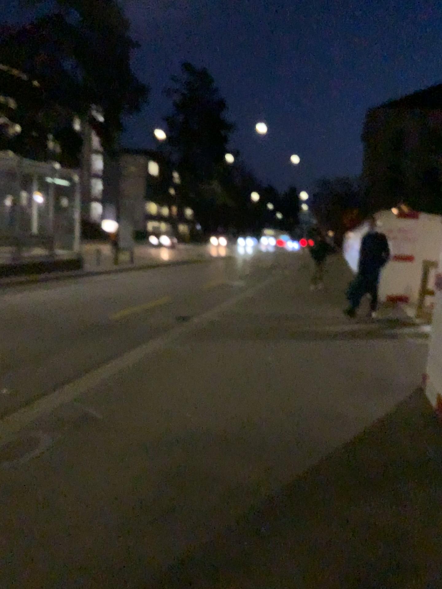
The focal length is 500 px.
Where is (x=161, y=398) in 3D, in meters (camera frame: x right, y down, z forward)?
(-0.48, 0.90, 4.07)

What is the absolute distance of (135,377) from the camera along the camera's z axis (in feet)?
15.3

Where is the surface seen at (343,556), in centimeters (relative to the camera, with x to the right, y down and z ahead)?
(53, 115, 212)

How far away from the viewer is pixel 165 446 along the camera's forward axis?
3.13m

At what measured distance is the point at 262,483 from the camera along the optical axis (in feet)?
8.89

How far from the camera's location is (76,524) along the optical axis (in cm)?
225

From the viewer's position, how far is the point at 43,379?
456 centimetres

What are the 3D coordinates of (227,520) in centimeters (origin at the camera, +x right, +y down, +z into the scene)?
(4, 109, 233)

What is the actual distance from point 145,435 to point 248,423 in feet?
2.53

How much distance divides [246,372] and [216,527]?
273 centimetres

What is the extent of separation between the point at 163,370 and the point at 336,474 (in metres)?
2.41

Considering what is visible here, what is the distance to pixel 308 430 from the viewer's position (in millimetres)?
3531

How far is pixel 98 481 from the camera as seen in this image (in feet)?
8.69

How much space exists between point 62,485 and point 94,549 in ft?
1.96

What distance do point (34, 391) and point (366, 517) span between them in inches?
114

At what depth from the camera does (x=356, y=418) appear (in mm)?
3812

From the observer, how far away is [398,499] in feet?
8.57
